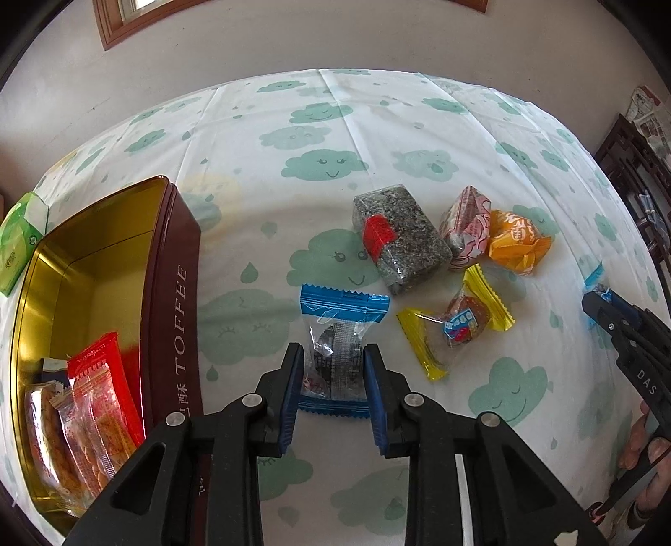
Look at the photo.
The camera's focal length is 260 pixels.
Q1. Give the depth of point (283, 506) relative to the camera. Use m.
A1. 0.095

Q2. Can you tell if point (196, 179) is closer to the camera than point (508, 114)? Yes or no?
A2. Yes.

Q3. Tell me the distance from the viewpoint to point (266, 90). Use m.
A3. 0.276

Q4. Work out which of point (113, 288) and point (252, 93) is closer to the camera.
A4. point (113, 288)

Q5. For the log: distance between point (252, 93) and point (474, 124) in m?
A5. 0.299

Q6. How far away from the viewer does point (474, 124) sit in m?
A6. 0.247

